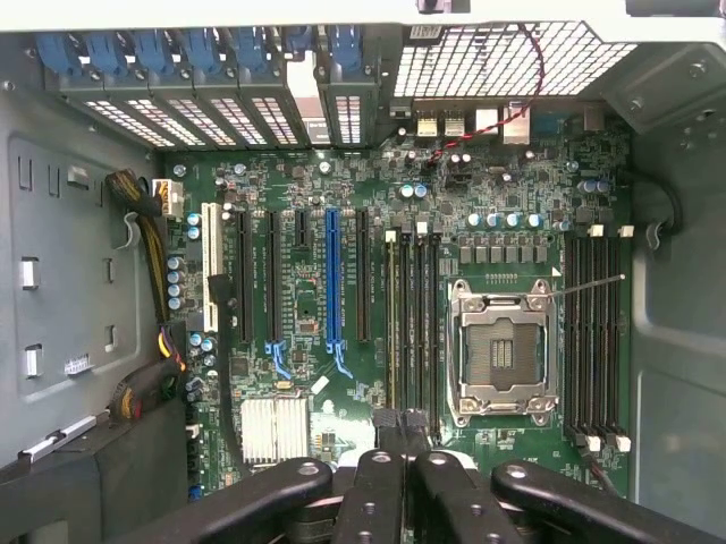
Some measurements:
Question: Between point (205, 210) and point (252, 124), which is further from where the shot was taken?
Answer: Point (205, 210)

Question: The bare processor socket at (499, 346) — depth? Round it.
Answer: ~0.31 m

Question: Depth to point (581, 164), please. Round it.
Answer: ~0.31 m

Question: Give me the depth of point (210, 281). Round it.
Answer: ~0.29 m

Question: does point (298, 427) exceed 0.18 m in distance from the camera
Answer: Yes

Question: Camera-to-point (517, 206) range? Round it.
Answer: ~0.31 m

